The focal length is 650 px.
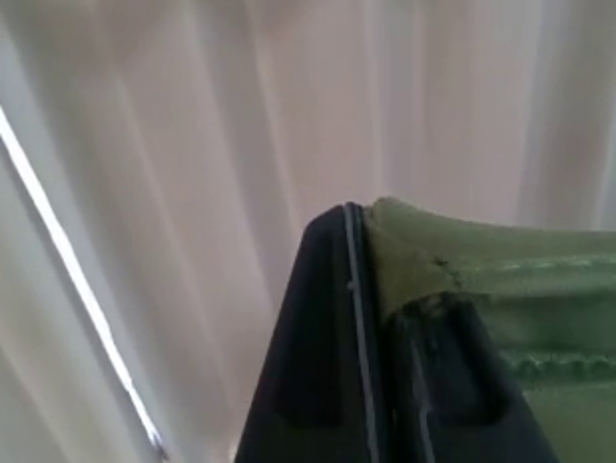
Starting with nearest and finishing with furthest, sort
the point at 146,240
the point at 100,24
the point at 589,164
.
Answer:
the point at 100,24 → the point at 146,240 → the point at 589,164

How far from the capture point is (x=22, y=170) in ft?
2.11

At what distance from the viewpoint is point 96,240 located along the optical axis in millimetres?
720

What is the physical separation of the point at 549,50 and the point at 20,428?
85.4cm

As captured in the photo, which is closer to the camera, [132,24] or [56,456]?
[132,24]

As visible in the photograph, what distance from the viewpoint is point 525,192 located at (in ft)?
3.09

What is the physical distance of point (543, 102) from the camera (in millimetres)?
860

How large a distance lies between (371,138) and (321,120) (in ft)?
0.23

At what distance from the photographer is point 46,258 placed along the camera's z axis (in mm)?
703

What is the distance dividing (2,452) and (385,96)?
688mm

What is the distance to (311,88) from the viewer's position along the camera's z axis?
2.371 feet

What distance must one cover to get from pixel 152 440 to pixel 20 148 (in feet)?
1.62

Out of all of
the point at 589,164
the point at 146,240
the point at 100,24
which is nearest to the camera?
the point at 100,24

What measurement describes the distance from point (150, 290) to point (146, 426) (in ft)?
0.78

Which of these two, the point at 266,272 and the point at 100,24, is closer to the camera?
the point at 100,24

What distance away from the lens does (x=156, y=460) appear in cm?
96.1

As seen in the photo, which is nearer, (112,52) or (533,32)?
(112,52)

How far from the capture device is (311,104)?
0.73 m

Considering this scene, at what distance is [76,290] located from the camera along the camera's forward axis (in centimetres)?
74.5

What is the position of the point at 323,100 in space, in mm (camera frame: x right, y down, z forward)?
(19, -148, 734)

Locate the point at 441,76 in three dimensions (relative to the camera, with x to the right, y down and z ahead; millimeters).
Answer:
(162, -187, 782)

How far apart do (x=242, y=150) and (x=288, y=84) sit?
0.09m

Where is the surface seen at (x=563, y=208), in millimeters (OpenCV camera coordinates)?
(396, -37, 995)
